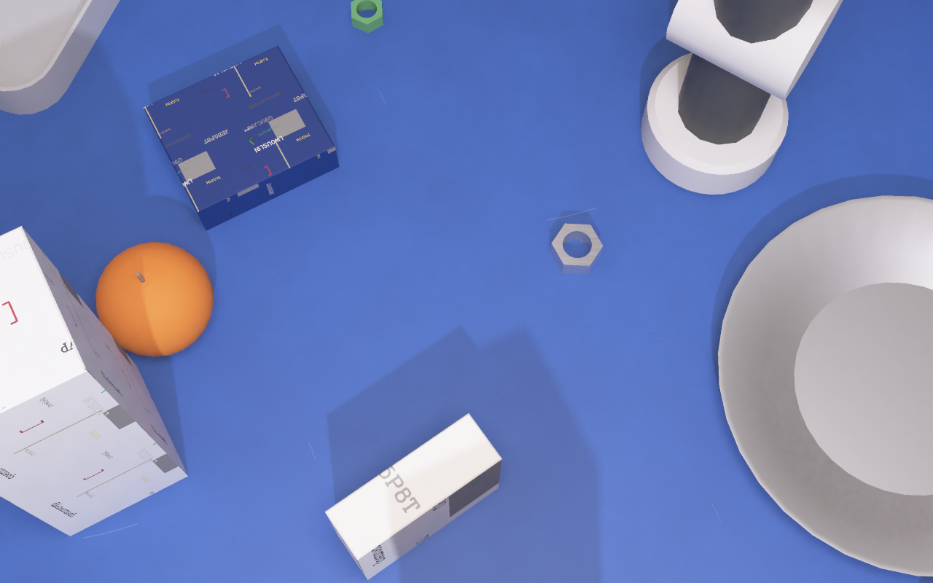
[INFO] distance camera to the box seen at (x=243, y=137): 0.732 m
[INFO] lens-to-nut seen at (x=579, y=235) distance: 0.734 m
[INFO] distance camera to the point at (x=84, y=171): 0.756 m
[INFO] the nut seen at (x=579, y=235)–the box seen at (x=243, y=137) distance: 0.204 m
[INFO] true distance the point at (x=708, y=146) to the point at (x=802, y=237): 0.075 m
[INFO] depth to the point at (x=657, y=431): 0.701 m
